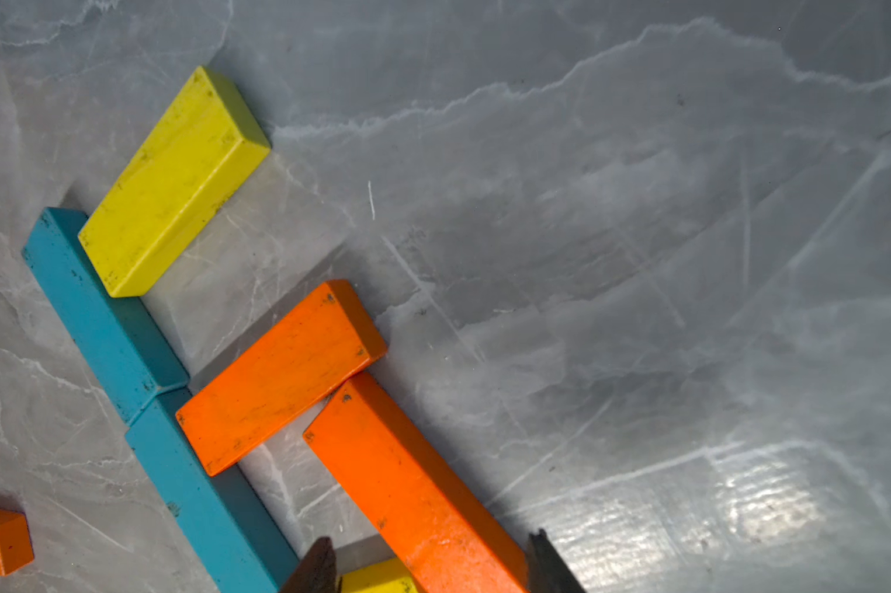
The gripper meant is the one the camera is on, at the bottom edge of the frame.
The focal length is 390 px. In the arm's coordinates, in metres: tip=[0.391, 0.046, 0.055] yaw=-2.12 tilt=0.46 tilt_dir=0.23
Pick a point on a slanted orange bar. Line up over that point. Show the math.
Slanted orange bar: pixel (417, 490)
Where the gripper would land: (477, 474)
Error right in the picture ~ -0.016 m
Error up in the picture ~ -0.002 m
Picture right, in the arm's axes = (cos(yaw), sin(yaw)) = (cos(-2.12), sin(-2.12)) = (-0.522, -0.853)
Picture up, in the arm's axes = (-sin(yaw), cos(yaw)) = (0.853, -0.522)
Move = error right * picture right + error up * picture up = -0.016 * (-0.522, -0.853) + (-0.002) * (0.853, -0.522) = (0.007, 0.015) m
Target = tip + move = (0.391, 0.046) + (0.007, 0.015) = (0.398, 0.061) m
Distance to move = sqrt(0.007**2 + 0.015**2) = 0.017 m
Lined up before the move (within 0.02 m)? 0.017 < 0.02, so yes
